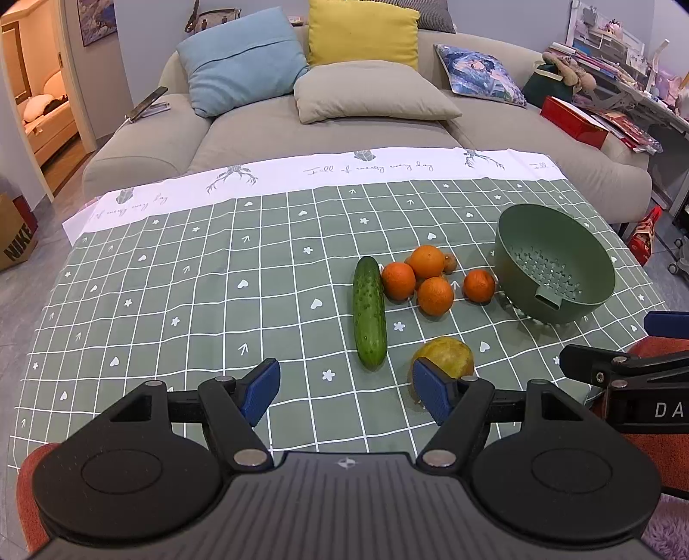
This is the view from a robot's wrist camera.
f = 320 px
Question: What's the minimum gripper opening that fits around the cucumber? Roughly is fine.
Answer: about 35 mm

Question: How far into the scene is the cucumber, counting from the camera? Roughly is fine.
Answer: about 366 mm

Question: distance camera the green colander
Roughly is fine.
Answer: about 438 mm

